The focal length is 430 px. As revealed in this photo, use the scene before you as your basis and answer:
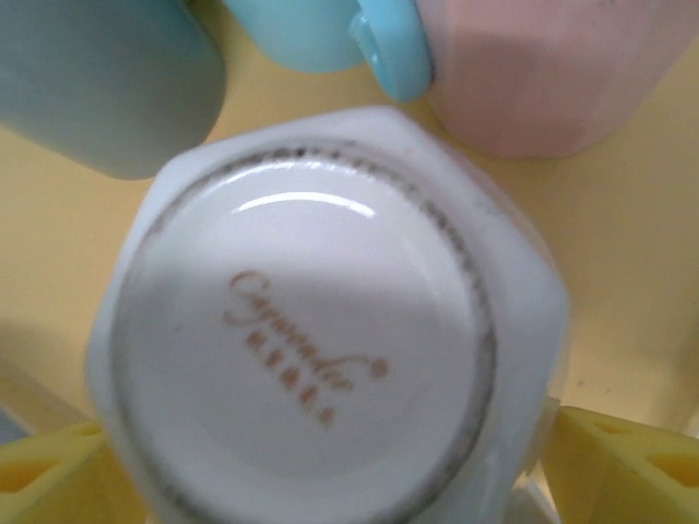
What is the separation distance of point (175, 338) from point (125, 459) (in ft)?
0.063

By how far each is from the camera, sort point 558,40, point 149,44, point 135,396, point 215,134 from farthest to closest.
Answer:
1. point 215,134
2. point 149,44
3. point 558,40
4. point 135,396

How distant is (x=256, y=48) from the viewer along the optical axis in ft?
0.594

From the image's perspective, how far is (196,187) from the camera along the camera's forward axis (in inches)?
2.39

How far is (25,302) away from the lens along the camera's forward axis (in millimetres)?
190

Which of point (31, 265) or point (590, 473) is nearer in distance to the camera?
point (590, 473)

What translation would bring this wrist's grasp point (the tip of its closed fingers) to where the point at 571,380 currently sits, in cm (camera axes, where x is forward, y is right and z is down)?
(5.0, 7.4, 0.3)

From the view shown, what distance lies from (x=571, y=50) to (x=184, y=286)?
3.64 inches

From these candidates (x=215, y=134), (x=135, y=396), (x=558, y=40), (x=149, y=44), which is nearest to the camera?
(x=135, y=396)

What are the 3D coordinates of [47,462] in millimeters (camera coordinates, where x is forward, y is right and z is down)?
(69, -49, 32)

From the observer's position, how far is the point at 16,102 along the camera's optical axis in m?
0.126

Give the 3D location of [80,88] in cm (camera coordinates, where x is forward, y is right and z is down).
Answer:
(12.8, -8.1, -5.4)

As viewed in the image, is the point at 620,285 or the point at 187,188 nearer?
the point at 187,188

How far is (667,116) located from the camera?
0.479 feet

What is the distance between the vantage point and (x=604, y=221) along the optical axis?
0.147 metres

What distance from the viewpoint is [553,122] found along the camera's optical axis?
12.6 centimetres

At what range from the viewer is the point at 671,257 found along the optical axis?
5.56 inches

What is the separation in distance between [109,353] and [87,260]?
0.149 metres

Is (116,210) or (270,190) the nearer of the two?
(270,190)

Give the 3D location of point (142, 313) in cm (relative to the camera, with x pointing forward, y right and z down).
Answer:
(6.3, -3.0, 0.7)

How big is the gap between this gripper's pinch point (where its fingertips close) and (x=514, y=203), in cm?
10.2

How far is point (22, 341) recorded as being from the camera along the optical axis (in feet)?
0.617

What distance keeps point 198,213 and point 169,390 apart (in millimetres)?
26

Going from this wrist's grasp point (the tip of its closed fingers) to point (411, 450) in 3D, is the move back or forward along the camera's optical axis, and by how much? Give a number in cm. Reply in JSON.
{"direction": "back", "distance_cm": 3.7}

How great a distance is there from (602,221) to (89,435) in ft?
0.519

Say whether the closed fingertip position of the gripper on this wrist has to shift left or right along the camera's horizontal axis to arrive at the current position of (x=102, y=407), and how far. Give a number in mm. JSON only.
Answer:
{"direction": "left", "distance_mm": 37}
